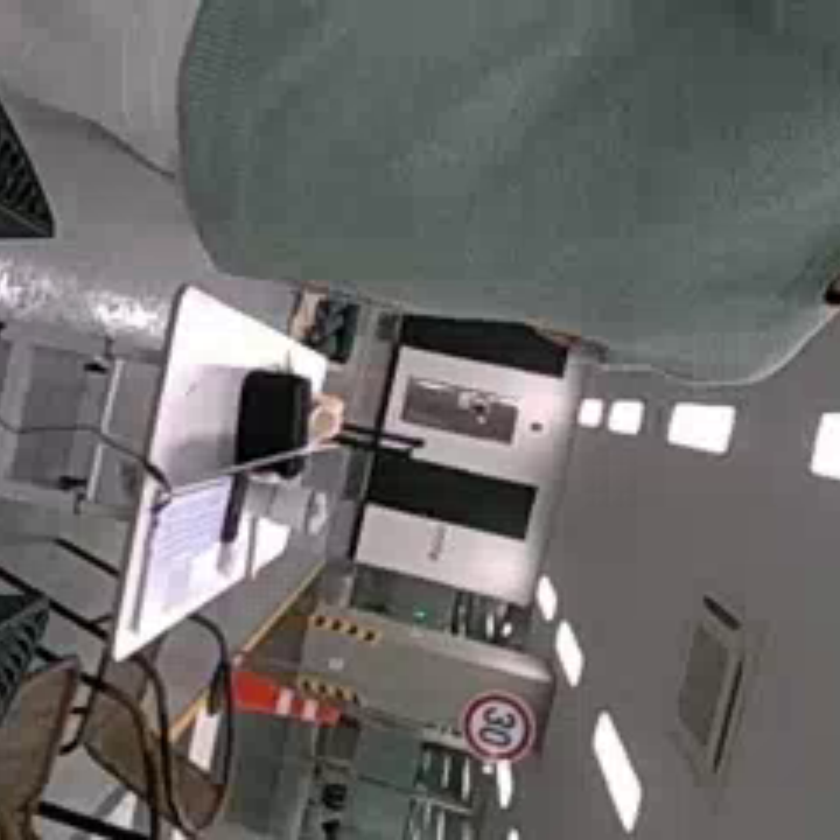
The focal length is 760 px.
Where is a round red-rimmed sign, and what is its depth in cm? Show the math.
Pixel: (498, 712)
Edge pixels: (463, 728), (533, 728)
Size in the image = 533 - 463 = 70 px
Physical size ≈ 43.3 cm
Depth = focal length * physical size / size in the image = 760 * 43.3 / 70 = 470.1 cm
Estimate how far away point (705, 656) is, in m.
4.08
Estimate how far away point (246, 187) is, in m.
0.75
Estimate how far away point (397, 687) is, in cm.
712.9
